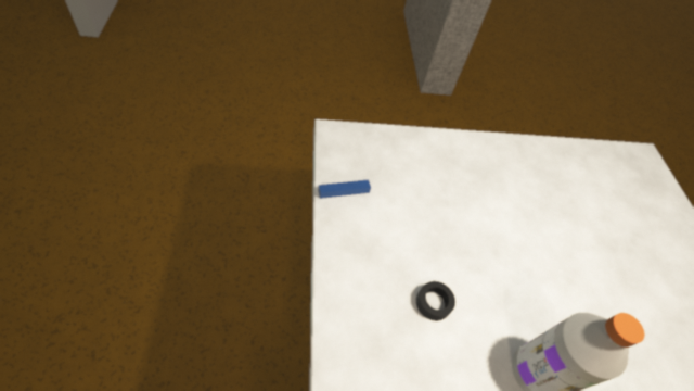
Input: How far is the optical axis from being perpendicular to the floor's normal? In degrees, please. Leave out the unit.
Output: 53
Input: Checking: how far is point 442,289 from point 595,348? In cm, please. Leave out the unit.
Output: 19.5
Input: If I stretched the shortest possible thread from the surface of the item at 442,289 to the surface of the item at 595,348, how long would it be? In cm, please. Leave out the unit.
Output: 9.5
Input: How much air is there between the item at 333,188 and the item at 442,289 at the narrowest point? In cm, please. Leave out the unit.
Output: 17.5
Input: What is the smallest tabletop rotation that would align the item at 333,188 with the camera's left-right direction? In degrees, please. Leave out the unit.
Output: 13
